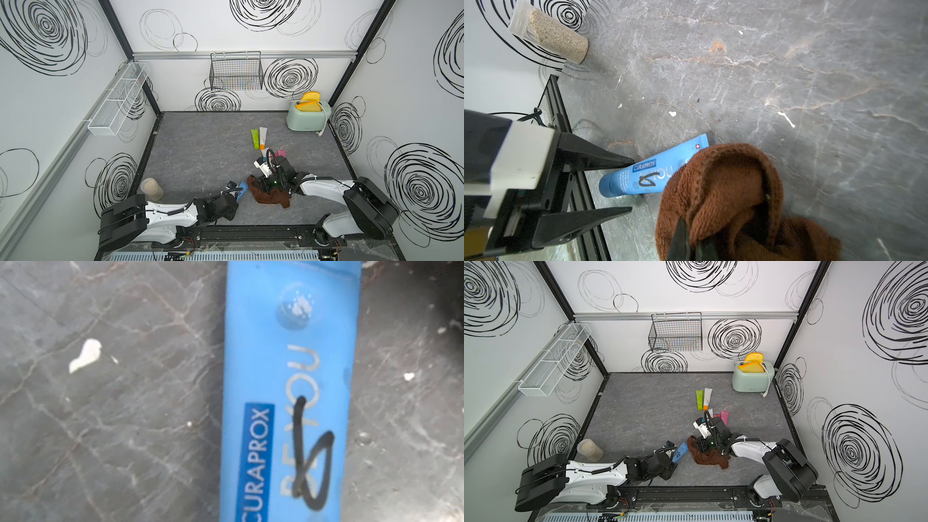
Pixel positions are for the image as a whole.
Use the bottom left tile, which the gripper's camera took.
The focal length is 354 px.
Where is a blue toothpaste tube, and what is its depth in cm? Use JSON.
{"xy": [279, 466], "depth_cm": 8.9}
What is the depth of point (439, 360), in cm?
12.6
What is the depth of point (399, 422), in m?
0.120
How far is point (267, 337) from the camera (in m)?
0.099
